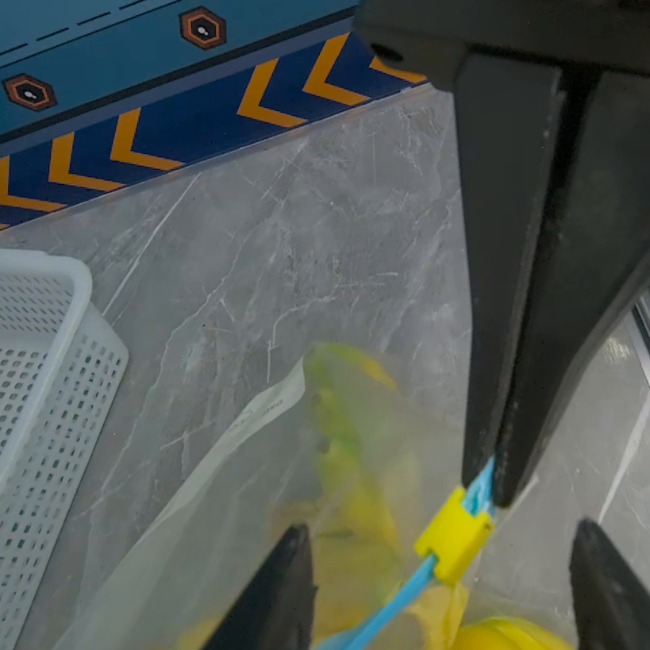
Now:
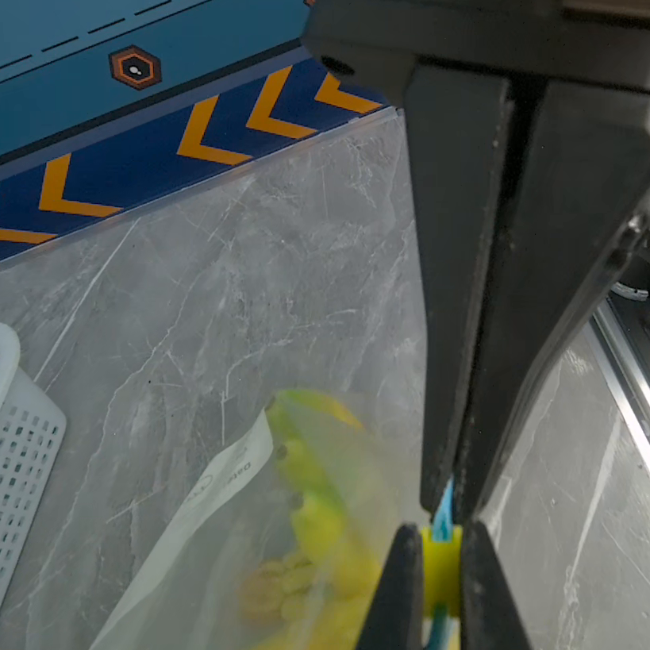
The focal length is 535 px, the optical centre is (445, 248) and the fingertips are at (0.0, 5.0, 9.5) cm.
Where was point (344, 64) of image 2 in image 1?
[394, 51]
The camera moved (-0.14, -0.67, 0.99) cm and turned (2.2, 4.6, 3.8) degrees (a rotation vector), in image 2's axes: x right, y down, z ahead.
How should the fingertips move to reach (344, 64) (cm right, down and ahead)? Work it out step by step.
In image 1: (394, 51)
Lens distortion: small, but non-square pixels can throw off triangulation
Depth by eye ≈ 11.5 cm
Right of the camera ≈ -2.2 cm
Down from the camera ≈ -3.7 cm
From the fingertips = (right, down, depth) − fingertips = (-2.2, -3.7, 11.5) − (0.0, 5.0, 9.5) = (-2.2, -8.7, 2.0) cm
Between the fingers? no
